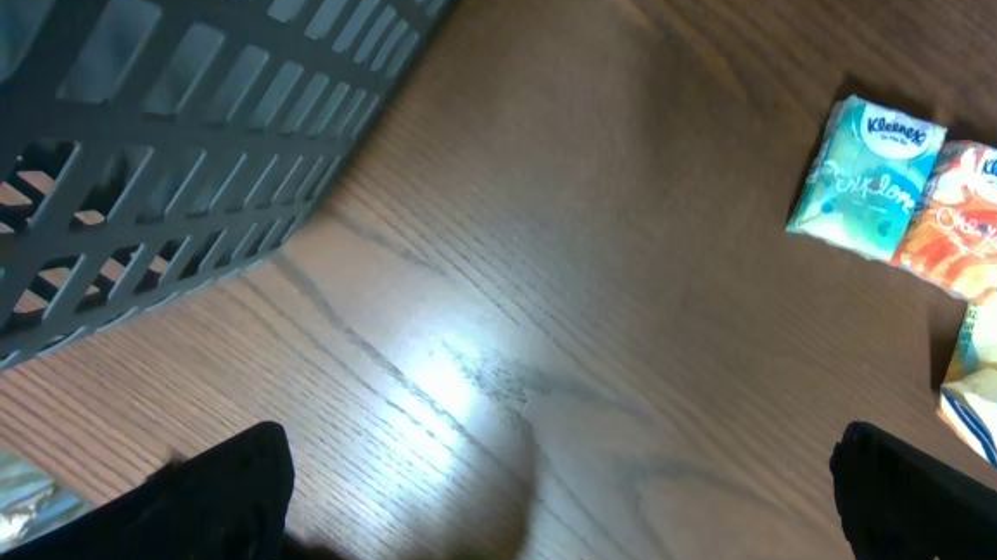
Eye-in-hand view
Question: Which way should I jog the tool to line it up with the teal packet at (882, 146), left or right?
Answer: That's right.

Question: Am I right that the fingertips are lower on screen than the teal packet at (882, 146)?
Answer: Yes.

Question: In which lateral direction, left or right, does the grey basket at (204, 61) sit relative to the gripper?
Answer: I'm going with left.

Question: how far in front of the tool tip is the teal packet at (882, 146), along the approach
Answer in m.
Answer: Roughly 0.208 m.

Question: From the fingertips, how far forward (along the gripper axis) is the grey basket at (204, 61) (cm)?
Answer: The grey basket at (204, 61) is 8.9 cm ahead.

